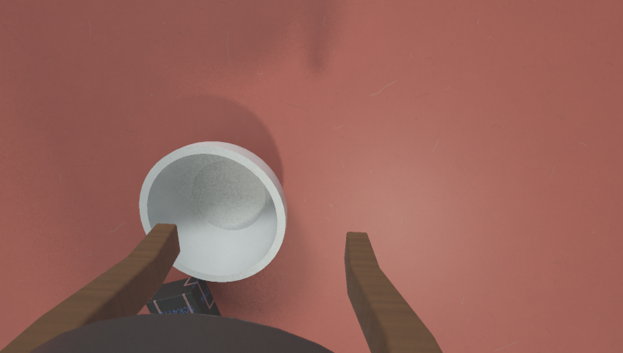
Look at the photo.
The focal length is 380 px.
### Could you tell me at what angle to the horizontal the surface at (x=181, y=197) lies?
about 48°

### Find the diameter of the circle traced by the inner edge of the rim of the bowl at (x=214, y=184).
about 3.0 inches

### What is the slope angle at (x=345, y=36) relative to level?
about 0°

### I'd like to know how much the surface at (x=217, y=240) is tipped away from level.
about 51°

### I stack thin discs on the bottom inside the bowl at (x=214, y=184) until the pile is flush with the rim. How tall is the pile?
about 1.3 inches

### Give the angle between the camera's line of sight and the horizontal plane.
about 70°

